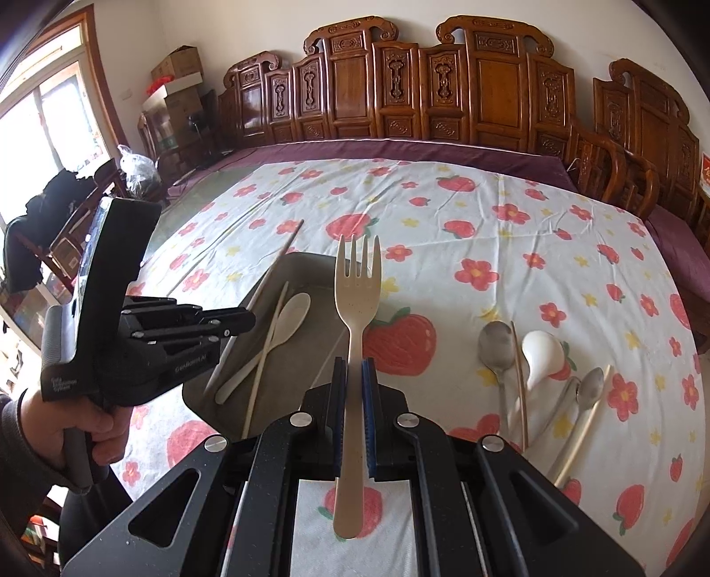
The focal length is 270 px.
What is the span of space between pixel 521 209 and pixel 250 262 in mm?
472

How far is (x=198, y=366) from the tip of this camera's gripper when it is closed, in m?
0.095

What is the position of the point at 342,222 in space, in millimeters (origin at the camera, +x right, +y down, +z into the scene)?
(-18, -128, 439)

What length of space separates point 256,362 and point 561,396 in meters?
0.313

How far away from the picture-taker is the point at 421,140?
101.4 cm

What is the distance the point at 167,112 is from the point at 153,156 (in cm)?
32.5

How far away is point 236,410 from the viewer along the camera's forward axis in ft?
0.791

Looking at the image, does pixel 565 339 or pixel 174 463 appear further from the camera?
pixel 565 339

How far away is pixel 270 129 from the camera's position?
1372 millimetres

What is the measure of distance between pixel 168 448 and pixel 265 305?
0.680 feet

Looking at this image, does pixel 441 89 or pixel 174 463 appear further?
pixel 441 89

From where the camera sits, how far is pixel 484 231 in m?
0.369

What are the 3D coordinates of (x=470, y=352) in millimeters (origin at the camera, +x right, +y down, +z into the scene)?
(115, 52, 249)

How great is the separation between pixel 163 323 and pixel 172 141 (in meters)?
1.927

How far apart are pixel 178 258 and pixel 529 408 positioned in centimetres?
61.2

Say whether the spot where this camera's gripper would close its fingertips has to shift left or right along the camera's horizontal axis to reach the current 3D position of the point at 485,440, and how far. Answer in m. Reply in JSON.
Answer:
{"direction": "right", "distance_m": 0.036}

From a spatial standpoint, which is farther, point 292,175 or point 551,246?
point 292,175

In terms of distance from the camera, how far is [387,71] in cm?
92.3

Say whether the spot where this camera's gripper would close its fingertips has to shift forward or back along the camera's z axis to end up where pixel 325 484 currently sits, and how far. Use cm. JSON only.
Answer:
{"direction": "forward", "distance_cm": 5.9}

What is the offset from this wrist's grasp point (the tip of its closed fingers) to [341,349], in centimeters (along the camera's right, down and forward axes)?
(-1.3, 1.4, 14.4)

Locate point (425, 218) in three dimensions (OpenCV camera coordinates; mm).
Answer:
(114, -129, 411)

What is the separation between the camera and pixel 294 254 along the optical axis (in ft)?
1.013

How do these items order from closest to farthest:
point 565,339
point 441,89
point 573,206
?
point 565,339
point 573,206
point 441,89

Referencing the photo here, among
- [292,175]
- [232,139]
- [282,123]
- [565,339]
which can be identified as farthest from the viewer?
[232,139]

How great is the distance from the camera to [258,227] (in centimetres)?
48.0

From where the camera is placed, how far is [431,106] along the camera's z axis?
0.946m

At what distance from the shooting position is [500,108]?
0.807 m
